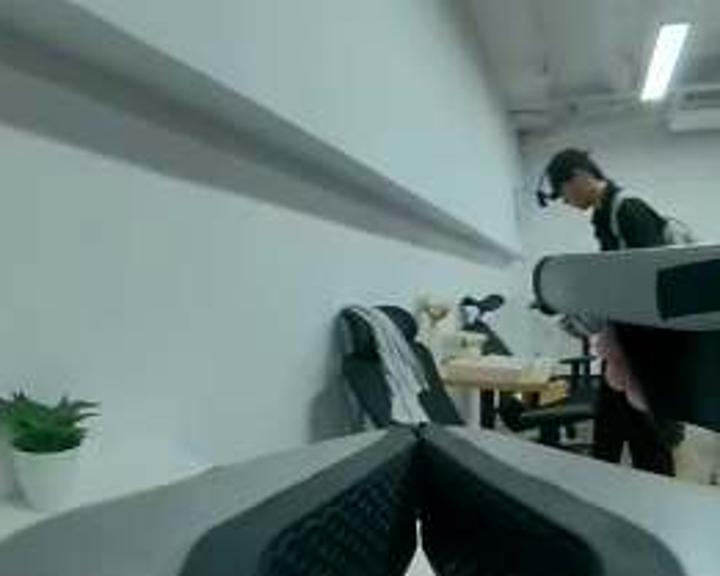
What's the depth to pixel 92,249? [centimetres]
68.7 centimetres
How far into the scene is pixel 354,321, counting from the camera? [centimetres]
134.6 centimetres
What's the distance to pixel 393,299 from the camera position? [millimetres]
1751 millimetres
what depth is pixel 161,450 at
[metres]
0.809 metres
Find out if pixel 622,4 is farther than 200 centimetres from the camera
yes
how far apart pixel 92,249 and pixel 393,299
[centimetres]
123.4 centimetres
